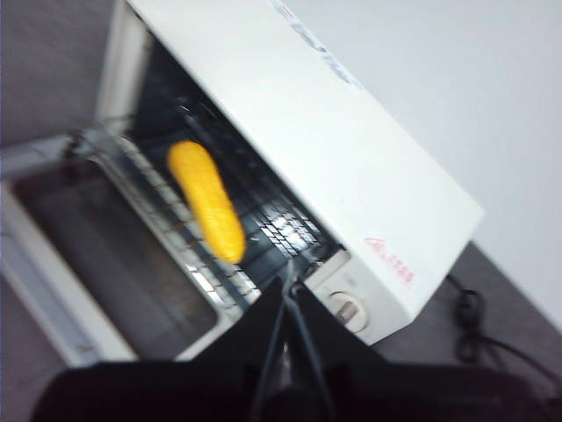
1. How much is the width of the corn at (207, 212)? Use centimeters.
3.7 centimeters
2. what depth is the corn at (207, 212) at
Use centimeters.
36.9 centimeters
